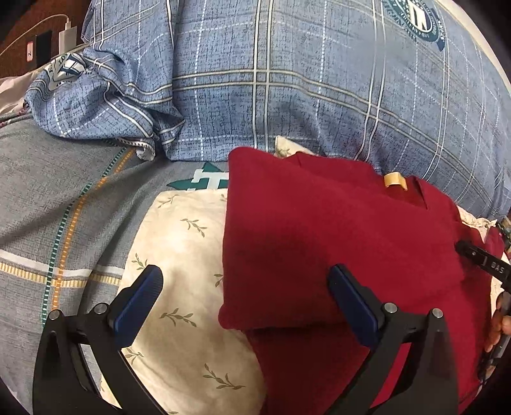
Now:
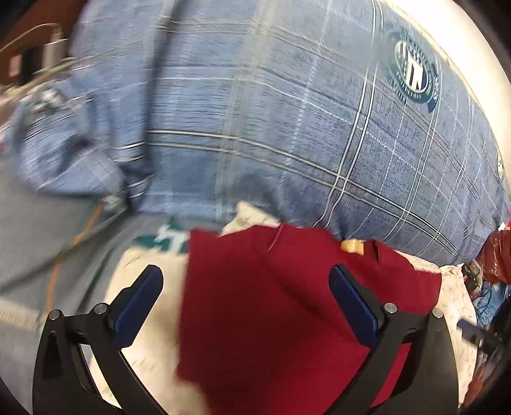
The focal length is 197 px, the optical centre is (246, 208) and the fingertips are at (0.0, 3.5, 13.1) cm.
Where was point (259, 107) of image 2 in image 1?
[283, 42]
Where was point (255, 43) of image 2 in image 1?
out of view
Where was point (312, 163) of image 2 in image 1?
[343, 90]
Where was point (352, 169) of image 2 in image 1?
[381, 97]
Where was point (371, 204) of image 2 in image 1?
[406, 135]
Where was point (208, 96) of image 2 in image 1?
[231, 39]
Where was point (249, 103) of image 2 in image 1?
[273, 39]
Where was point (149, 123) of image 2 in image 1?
[175, 71]
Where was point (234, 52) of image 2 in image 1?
[249, 2]
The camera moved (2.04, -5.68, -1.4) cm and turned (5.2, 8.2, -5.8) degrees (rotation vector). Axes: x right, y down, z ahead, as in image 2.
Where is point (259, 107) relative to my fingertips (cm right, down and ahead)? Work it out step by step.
Same point in image 1: (283, 42)
Lens distortion: too large to triangulate
Estimated depth ≈ 20.0 cm
Right of the camera ≈ 1.5 cm
Down from the camera ≈ -11.3 cm
Offset = (right, down, depth) − fingertips = (1.5, -11.3, 20.0) − (0.0, 3.5, 13.1) = (1.5, -14.8, 6.9) cm
Between the fingers? no
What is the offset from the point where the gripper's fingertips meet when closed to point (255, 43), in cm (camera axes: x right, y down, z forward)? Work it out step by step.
Same point in image 1: out of view, so can't triangulate
Estimated depth ≈ 17.3 cm
Right of the camera ≈ 1.1 cm
Down from the camera ≈ -19.6 cm
Offset = (right, down, depth) − fingertips = (1.1, -19.6, 17.3) − (0.0, 3.5, 13.1) = (1.1, -23.1, 4.2) cm
Between the fingers? no
